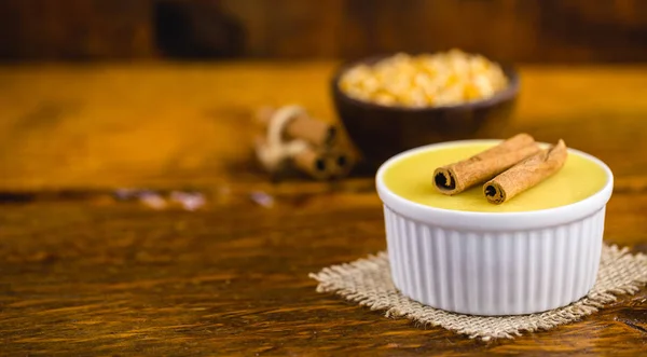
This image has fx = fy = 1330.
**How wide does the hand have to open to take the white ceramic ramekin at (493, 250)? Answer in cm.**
The white ceramic ramekin at (493, 250): about 9.0 centimeters.

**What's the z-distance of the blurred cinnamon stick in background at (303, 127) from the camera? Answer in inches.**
About 29.8 inches.

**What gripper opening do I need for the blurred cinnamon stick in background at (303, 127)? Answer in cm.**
I'd put it at 1.5 centimeters.

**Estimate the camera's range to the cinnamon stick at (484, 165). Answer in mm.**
Depth: 595 millimeters.

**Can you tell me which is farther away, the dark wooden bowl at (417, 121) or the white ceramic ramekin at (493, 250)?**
the dark wooden bowl

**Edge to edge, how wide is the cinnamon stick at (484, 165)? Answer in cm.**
Something like 1.2 centimeters.

